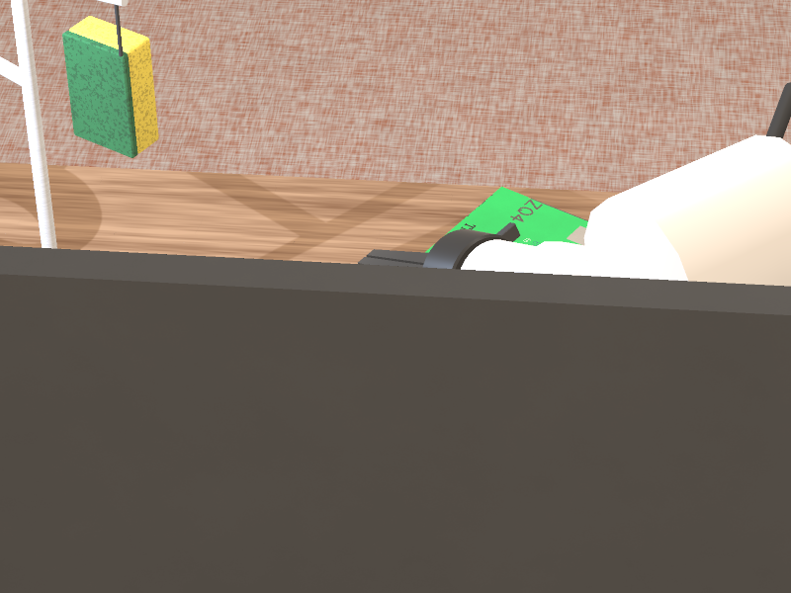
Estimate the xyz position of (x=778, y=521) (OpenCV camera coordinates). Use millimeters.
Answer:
(171, 100, 1130)

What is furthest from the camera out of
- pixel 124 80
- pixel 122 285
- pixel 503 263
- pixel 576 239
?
pixel 576 239

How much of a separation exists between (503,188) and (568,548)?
978 mm

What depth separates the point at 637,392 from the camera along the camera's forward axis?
1092 mm

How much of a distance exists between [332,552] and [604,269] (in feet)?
0.695

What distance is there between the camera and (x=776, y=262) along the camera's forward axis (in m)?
1.232

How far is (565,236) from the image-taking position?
205.4 centimetres

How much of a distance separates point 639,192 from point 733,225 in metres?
0.050

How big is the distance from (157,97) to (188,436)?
2330 millimetres

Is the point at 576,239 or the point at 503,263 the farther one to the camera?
the point at 576,239

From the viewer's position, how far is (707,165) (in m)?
1.252

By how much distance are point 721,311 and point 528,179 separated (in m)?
2.212

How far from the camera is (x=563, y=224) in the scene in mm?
2067

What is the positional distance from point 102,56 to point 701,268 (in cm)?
64.9

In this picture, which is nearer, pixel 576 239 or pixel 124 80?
pixel 124 80

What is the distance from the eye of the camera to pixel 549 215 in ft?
6.815

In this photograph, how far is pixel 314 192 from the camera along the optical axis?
84.48 inches

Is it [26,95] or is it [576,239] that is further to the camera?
[576,239]

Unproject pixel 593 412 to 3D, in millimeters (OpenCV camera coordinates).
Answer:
(86, 50, 1102)

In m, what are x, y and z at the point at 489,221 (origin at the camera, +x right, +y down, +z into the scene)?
(0.077, -0.061, 2.072)

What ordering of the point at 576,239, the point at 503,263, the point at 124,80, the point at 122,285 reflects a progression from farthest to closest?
the point at 576,239
the point at 124,80
the point at 503,263
the point at 122,285

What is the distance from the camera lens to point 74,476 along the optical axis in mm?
1157

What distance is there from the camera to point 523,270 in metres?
1.439
